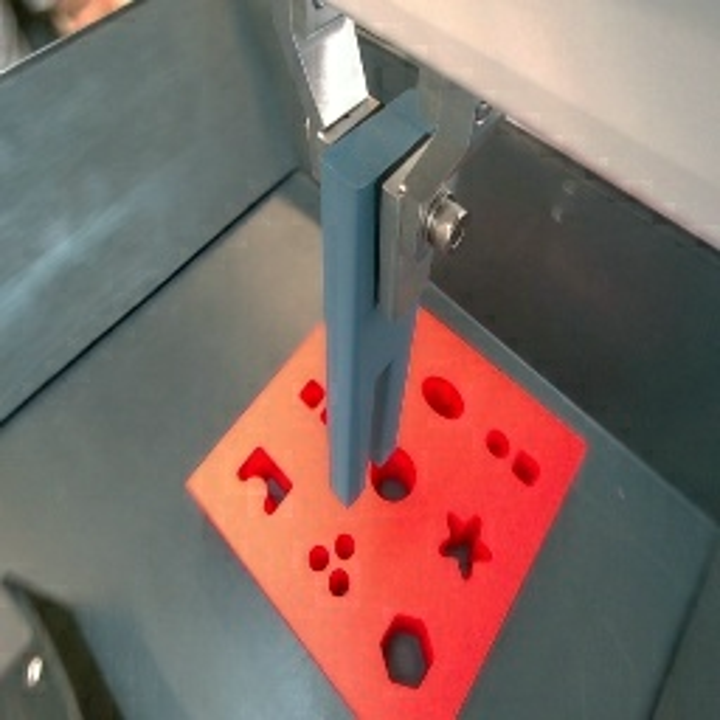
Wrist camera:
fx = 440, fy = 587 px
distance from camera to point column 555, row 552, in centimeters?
36.5 cm or so.
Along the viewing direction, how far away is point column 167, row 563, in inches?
It's roughly 14.7 in from the lens.
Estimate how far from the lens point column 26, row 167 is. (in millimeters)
Approximately 402 mm.
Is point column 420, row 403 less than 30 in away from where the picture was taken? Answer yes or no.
yes
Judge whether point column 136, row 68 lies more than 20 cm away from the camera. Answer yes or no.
yes
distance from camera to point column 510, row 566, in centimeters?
Approximately 31.4 cm.
